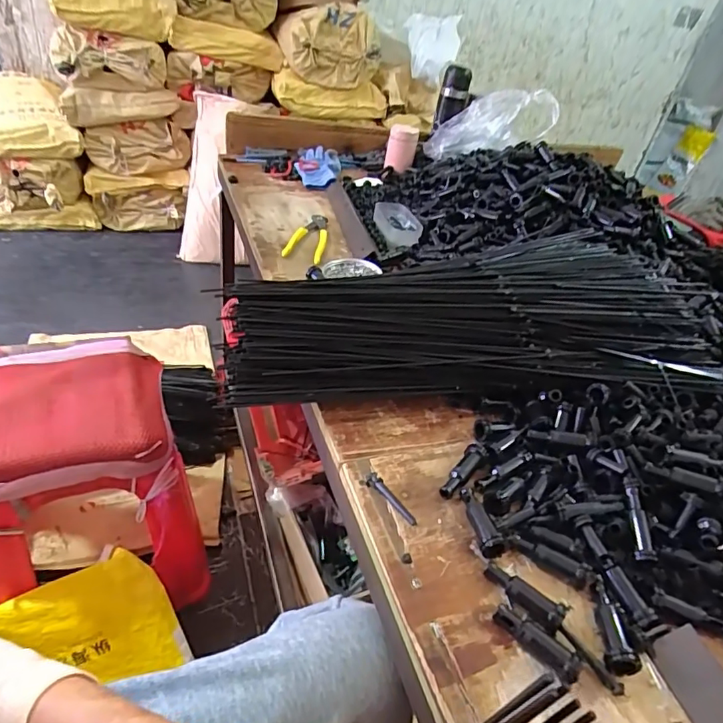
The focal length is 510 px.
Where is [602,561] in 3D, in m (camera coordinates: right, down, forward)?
(0.200, 0.166, 0.422)

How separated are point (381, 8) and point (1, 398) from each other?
2.457 m

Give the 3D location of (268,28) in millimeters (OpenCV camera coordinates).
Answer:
(-394, -1404, 2146)

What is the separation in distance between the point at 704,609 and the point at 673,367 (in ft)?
0.851

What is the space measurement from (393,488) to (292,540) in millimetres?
599

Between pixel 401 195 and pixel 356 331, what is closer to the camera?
pixel 356 331

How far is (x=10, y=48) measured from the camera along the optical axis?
2038 millimetres

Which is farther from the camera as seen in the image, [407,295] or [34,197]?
[34,197]

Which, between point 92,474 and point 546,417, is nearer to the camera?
point 546,417

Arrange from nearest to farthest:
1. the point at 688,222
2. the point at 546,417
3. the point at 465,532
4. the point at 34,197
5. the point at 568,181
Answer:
the point at 465,532, the point at 546,417, the point at 568,181, the point at 688,222, the point at 34,197

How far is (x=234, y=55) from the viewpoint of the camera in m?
2.006

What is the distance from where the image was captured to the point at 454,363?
539 millimetres

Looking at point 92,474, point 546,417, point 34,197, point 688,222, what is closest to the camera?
point 546,417

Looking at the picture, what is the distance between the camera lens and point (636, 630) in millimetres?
390

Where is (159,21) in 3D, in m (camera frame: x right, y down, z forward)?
(-0.710, -1.192, 1.783)

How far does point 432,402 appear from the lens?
1.895 feet

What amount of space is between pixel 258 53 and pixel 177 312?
1115mm

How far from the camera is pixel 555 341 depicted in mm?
575

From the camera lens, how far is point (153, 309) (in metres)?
1.786

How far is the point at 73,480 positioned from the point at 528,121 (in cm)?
108.0

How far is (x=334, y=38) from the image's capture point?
1.897 meters

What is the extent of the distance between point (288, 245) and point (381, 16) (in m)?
2.179

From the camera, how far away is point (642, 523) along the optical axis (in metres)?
0.435
